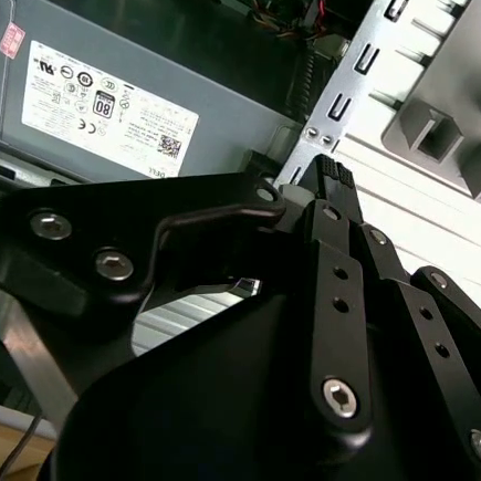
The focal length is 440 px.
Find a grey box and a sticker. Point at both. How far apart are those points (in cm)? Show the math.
Grey box: pixel (169, 41), depth ~ 20.7 cm
Sticker: pixel (79, 104), depth ~ 20.3 cm
Difference in the image plane ~ 5.1 cm
Depth difference = 20.7 - 20.3 = 0.4 cm
Total distance = sqrt(difference in the image plane**2 + depth difference**2) = sqrt(5.1**2 + 0.4**2) = 5.1 cm
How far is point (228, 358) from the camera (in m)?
0.072
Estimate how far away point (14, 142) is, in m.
0.214
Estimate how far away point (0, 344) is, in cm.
7.7
